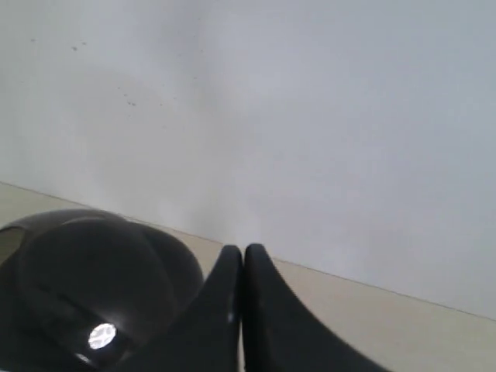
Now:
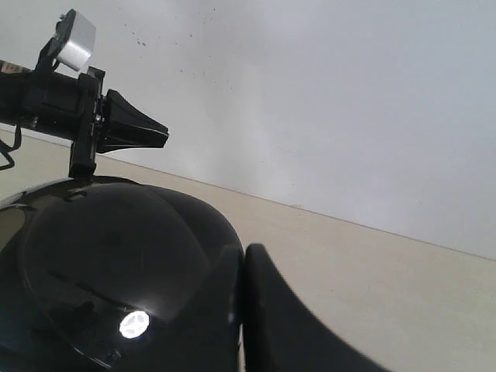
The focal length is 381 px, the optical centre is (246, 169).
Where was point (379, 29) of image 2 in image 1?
[328, 98]
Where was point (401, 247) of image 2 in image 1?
[363, 292]
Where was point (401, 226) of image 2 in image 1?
[363, 272]
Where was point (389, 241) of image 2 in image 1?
[353, 286]
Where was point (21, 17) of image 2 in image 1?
[28, 80]
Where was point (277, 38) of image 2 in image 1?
[247, 103]
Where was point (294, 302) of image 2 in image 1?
on the gripper
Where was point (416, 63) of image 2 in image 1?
[360, 126]
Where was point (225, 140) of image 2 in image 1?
[204, 190]
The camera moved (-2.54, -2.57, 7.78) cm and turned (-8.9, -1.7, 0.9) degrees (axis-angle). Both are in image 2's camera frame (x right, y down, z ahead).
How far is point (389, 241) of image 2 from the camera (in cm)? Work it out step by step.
Match in image 1: (353, 286)
Lens distortion: small
Corrected for the turn = (353, 286) rotated by (8.9, 1.7, -0.9) degrees = (363, 223)
Disparity in x = 363 − 389 = -26 px
Pixels from centre = 363 − 246 = 117 px
Depth = (focal length × move right − pixels from centre × move ahead) ÷ disparity = (381 × (-2.54) − 117 × 7.78) ÷ (-26) = (-967.74 − 910.26) ÷ (-26) = -1878 ÷ (-26) = 72.2 cm
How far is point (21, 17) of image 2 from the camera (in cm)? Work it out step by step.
Match in image 1: (28, 80)
Lens distortion: small
Corrected for the turn = (28, 80) rotated by (8.9, 1.7, -0.9) degrees = (31, 20)
Disparity in x = 31 − 21 = 10 px
Pixels from centre = 31 − 246 = -215 px
Depth = (focal length × move right − pixels from centre × move ahead) ÷ disparity = (381 × (-2.54) − (-215) × 7.78) ÷ 10 = (-967.74 − (-1672.7)) ÷ 10 = 704.96 ÷ 10 = 70.5 cm
